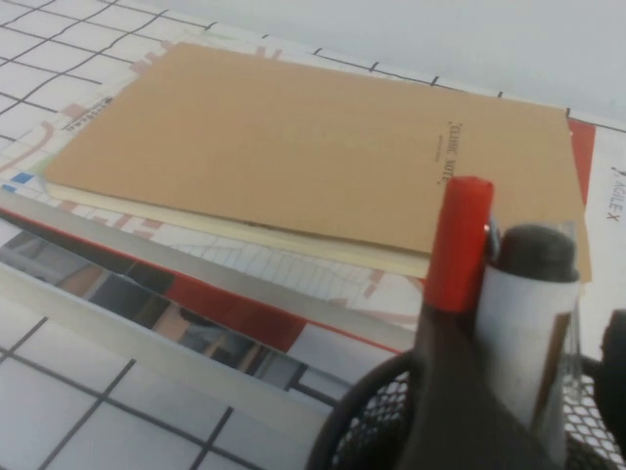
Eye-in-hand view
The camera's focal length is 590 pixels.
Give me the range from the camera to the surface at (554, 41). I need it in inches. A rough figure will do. 16in
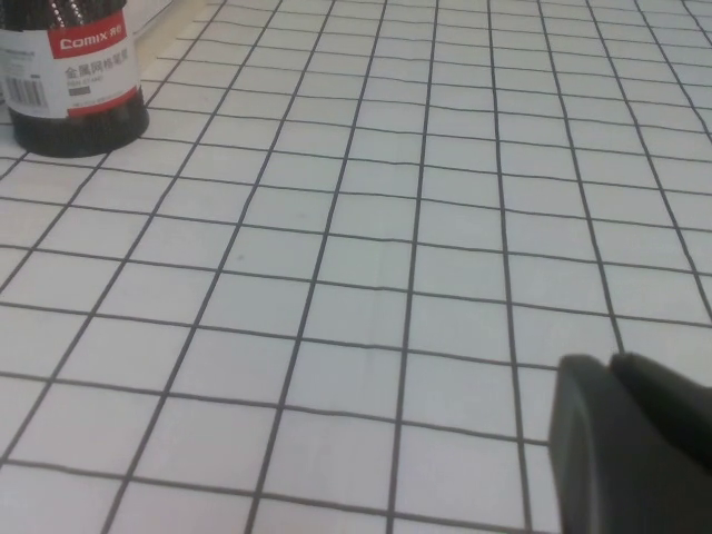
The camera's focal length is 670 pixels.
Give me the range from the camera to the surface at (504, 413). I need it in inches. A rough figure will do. 11in
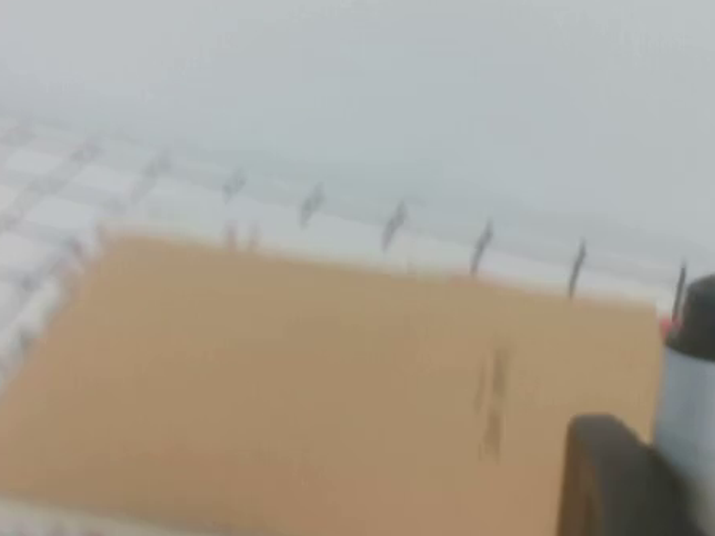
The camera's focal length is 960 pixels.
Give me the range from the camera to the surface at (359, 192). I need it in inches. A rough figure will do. 21in
